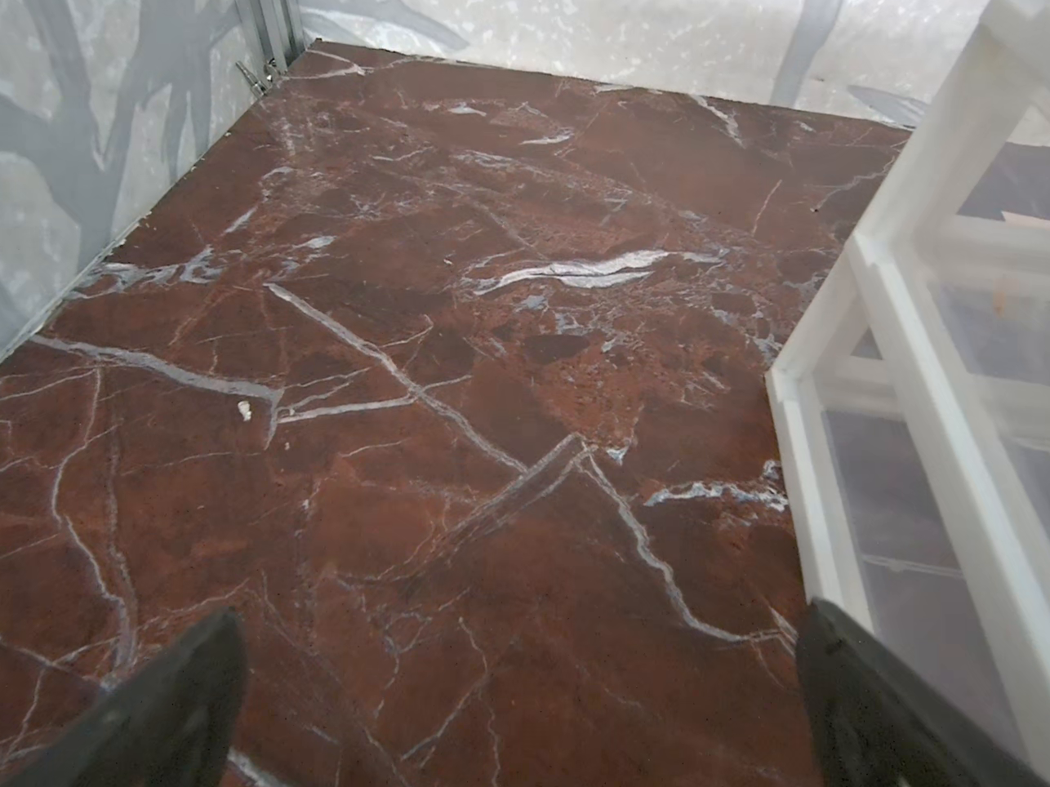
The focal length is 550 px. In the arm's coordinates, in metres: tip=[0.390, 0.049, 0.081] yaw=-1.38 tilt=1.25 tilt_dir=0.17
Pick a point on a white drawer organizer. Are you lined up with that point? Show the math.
White drawer organizer: pixel (1025, 553)
Spot straight below the gripper: (505, 725)
Error right in the image ≈ 0.103 m
Error up in the image ≈ 0.015 m
Image right, in the arm's axes = (cos(yaw), sin(yaw)) = (cos(-1.38), sin(-1.38)) = (0.190, -0.982)
Image up, in the arm's axes = (-sin(yaw), cos(yaw)) = (0.982, 0.190)
Move = error right × image right + error up × image up = 0.103 × (0.190, -0.982) + 0.015 × (0.982, 0.190) = (0.034, -0.098) m
Target = tip + move = (0.390, 0.049) + (0.034, -0.098) = (0.424, -0.049) m
Length of the move = √(0.034² + (-0.098)²) = 0.104 m
Lined up (within 0.02 m)? 0.104 ≥ 0.02, so no
